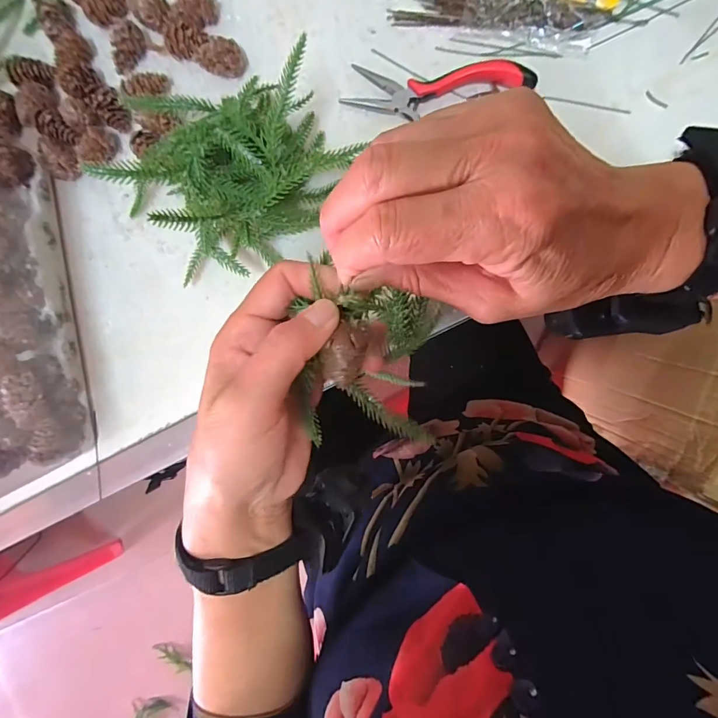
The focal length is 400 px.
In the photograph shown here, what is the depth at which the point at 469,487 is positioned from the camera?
0.29 metres

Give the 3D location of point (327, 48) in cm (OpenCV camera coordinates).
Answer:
(-2.4, -23.3, 30.0)

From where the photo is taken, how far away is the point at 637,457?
25.62 inches

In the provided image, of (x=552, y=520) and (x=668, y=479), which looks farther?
(x=668, y=479)

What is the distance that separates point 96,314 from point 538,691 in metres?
0.38

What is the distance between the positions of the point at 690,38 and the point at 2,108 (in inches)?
19.82

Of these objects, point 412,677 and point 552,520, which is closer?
point 412,677

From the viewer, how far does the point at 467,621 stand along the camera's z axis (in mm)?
206

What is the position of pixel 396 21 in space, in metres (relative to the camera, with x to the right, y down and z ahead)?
(0.027, -0.246, 0.292)

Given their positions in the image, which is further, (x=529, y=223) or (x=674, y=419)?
(x=674, y=419)

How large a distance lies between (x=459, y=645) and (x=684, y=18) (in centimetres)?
40.9

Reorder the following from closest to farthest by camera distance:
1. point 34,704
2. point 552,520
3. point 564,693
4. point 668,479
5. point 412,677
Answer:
1. point 564,693
2. point 412,677
3. point 552,520
4. point 668,479
5. point 34,704

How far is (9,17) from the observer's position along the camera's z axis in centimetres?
33.1

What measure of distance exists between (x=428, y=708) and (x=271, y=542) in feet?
0.34

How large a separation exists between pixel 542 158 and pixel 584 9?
0.25m

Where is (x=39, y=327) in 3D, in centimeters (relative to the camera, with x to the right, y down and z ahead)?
(-24.1, -2.4, 30.3)

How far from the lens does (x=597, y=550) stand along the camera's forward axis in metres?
0.21

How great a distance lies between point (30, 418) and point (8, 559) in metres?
0.92

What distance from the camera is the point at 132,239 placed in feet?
1.07

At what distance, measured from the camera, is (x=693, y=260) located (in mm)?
151

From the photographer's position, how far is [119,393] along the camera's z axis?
34.3 cm

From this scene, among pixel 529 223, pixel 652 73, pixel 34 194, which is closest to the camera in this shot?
pixel 529 223

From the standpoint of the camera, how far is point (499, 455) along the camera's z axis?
30.8cm
